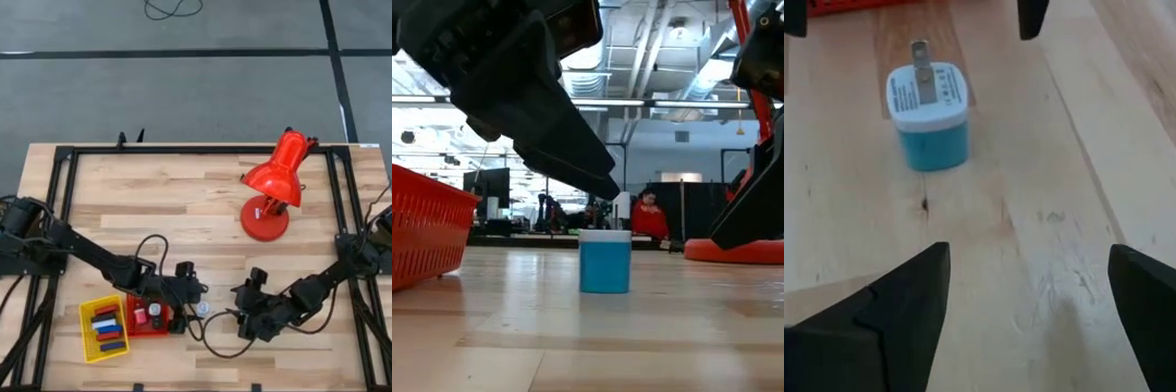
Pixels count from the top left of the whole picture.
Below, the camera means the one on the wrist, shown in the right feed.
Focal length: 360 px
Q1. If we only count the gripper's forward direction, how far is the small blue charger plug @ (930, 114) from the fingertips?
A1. 3.5 centimetres

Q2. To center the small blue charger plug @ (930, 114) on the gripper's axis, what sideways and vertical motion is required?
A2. 3.5 centimetres left, 3.9 centimetres up

